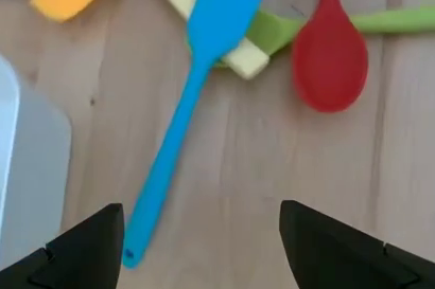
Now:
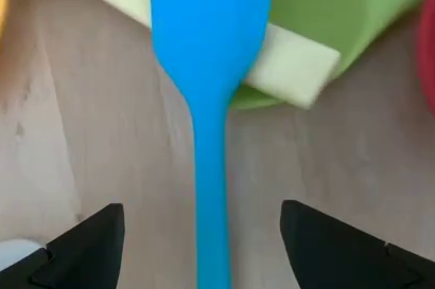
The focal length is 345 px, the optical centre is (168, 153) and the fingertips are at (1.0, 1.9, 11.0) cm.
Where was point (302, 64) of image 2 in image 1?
[250, 57]
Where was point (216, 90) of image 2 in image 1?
[210, 56]
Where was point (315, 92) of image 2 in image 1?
[252, 72]
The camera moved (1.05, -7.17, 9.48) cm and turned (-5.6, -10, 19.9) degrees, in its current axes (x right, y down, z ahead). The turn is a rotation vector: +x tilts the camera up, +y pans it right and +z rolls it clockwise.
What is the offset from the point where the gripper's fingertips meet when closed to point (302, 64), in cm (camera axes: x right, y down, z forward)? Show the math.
Same point in image 1: (250, 57)
Lens distortion: small
Without the rotation = (250, 57) rotated by (5.6, 10, -19.9) degrees = (272, -21)
Shift in y = -21 − 64 = -85 px
Pixels from centre = -21 − 153 = -174 px
Depth = (focal length × move down − pixels from centre × move ahead) ÷ shift = (345 × (-7.17) − (-174) × 9.48) ÷ (-85) = (-2473.65 − (-1649.52)) ÷ (-85) = -824.13 ÷ (-85) = 9.7 cm
Right of the camera = (x − centre x) × depth ÷ focal length = (302 − 168) × 9.7 ÷ 345 = 3.8 cm
Down from the camera = (y − centre y) × depth ÷ focal length = (64 − 153) × 9.7 ÷ 345 = -2.5 cm
Offset = (right, down, depth) − fingertips = (3.8, -2.5, 9.7) − (1.0, 1.9, 11.0) = (2.8, -4.4, -1.3) cm
Between the fingers? no
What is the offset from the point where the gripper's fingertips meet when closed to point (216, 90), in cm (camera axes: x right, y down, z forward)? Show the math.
Same point in image 1: (210, 56)
Lens distortion: small
Without the rotation = (210, 56) rotated by (5.6, 10, -19.9) degrees = (230, -4)
Shift in y = -4 − 90 = -94 px
Pixels from centre = -4 − 153 = -157 px
Depth = (focal length × move down − pixels from centre × move ahead) ÷ shift = (345 × (-7.17) − (-157) × 9.48) ÷ (-94) = (-2473.65 − (-1488.36)) ÷ (-94) = -985.29 ÷ (-94) = 10.5 cm
Right of the camera = (x − centre x) × depth ÷ focal length = (216 − 168) × 10.5 ÷ 345 = 1.5 cm
Down from the camera = (y − centre y) × depth ÷ focal length = (90 − 153) × 10.5 ÷ 345 = -1.9 cm
Offset = (right, down, depth) − fingertips = (1.5, -1.9, 10.5) − (1.0, 1.9, 11.0) = (0.5, -3.8, -0.5) cm
Between the fingers? no
